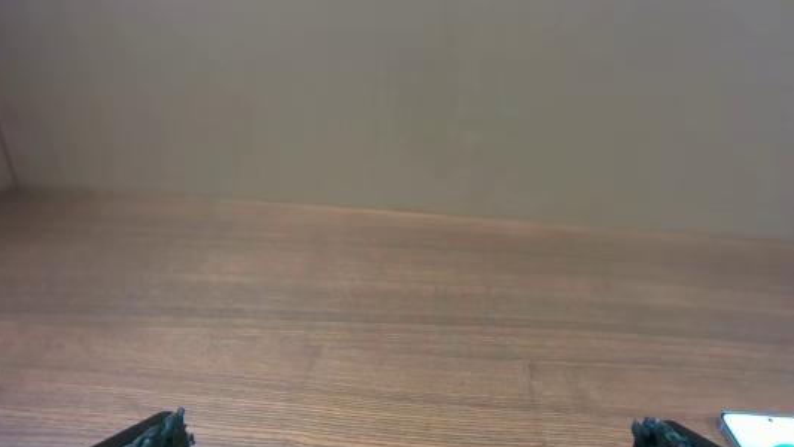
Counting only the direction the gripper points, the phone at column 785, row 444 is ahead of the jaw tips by 16.7 centimeters.
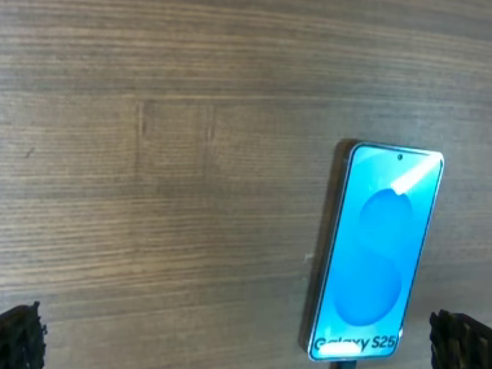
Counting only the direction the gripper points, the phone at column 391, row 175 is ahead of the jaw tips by 16.6 centimeters.
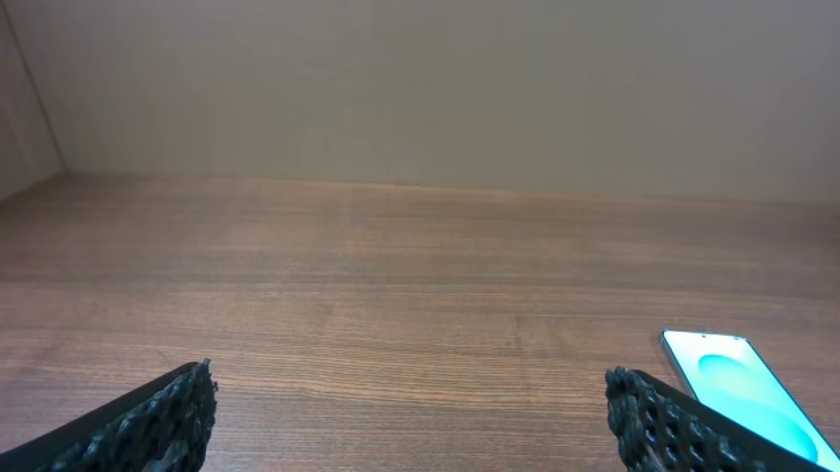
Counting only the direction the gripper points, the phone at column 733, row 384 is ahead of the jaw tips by 16.5 centimeters.
